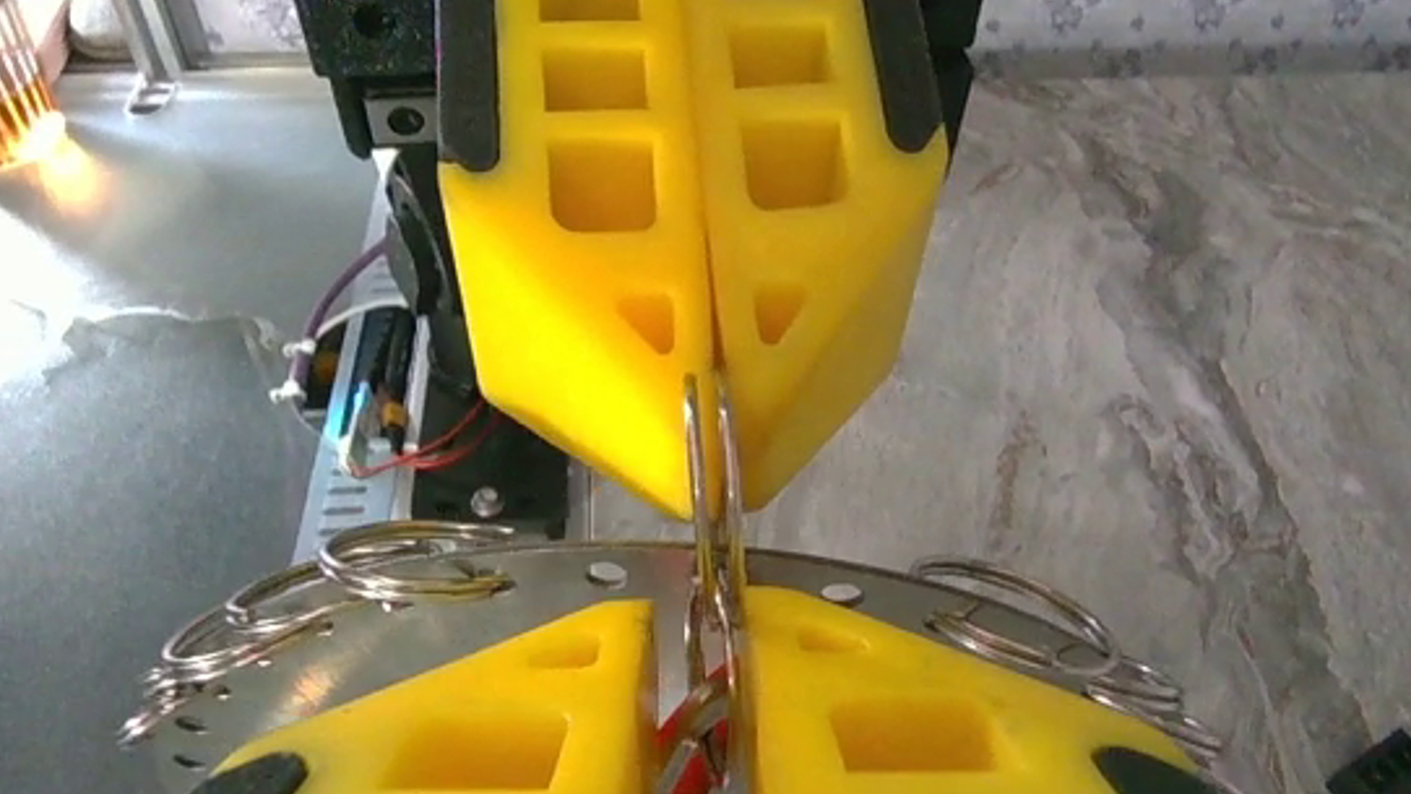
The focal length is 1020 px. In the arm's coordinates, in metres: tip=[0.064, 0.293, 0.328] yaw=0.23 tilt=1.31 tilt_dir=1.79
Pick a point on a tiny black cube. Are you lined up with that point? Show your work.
Tiny black cube: at (1404, 792)
Going straight down, the gripper lands at: (699, 644)
Gap right in the image ≈ 0.267 m
Gap up in the image ≈ 0.105 m (measured in the arm's xy plane; from this camera angle, the point appears below the landing spot)
Image right, in the arm's axes = (cos(yaw), sin(yaw)) = (cos(0.23), sin(0.23)) = (0.974, 0.228)
Image up, in the arm's axes = (-sin(yaw), cos(yaw)) = (-0.228, 0.974)
Move = gap right × image right + gap up × image up = 0.267 × (0.974, 0.228) + 0.105 × (-0.228, 0.974) = (0.236, 0.163) m
Target = tip + move = (0.064, 0.293) + (0.236, 0.163) = (0.300, 0.456) m
Distance to move = √(0.236² + 0.163²) = 0.287 m
Lined up (within 0.02 m)? 0.287 ≥ 0.02, so no
